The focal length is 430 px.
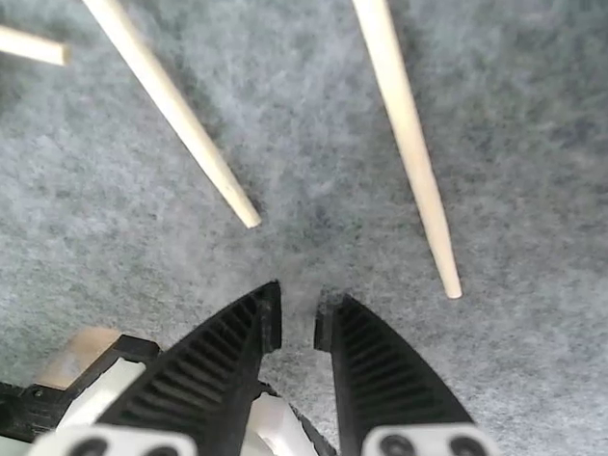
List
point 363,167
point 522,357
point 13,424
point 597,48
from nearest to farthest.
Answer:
point 597,48, point 363,167, point 522,357, point 13,424

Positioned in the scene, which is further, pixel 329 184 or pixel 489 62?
pixel 329 184

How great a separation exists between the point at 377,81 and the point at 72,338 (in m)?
0.14

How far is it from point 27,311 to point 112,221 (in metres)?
0.06

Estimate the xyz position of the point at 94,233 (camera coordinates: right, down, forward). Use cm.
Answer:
(-6.2, 0.2, 13.0)

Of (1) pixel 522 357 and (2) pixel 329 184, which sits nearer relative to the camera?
(2) pixel 329 184

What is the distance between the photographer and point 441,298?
124 mm

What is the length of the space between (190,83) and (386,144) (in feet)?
0.15

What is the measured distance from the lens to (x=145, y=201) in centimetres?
12.1

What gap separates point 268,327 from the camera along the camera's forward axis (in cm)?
11.4

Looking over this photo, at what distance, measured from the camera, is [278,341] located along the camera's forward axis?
4.83 inches

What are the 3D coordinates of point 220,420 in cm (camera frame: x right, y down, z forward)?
(-1.6, 3.6, 8.2)

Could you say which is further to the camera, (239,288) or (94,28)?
(239,288)

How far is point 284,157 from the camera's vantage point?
10.6 cm

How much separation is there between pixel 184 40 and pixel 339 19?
34 millimetres

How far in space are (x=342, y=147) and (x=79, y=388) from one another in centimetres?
14.7

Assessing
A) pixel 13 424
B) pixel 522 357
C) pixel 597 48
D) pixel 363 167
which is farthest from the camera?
pixel 13 424

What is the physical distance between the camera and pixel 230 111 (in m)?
0.10

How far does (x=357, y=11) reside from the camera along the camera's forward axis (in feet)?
0.27

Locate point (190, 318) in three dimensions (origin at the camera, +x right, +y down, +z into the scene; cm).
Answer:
(-3.8, 3.0, 14.6)

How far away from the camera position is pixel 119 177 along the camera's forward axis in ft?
0.39

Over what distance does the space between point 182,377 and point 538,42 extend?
0.10m

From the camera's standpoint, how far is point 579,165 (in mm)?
96
